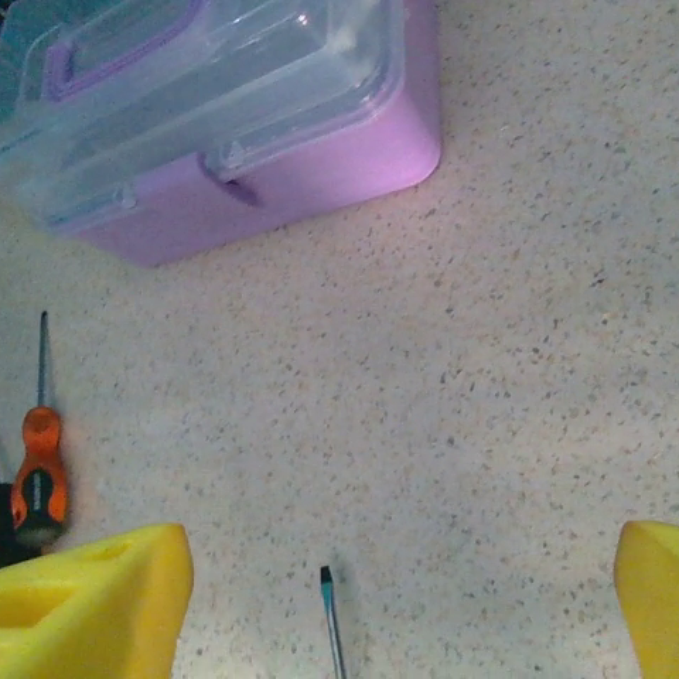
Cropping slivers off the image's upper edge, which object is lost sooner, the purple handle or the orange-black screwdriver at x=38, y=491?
the purple handle
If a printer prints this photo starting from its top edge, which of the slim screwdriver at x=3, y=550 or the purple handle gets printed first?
the purple handle
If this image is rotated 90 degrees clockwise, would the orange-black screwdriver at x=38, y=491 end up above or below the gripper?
above
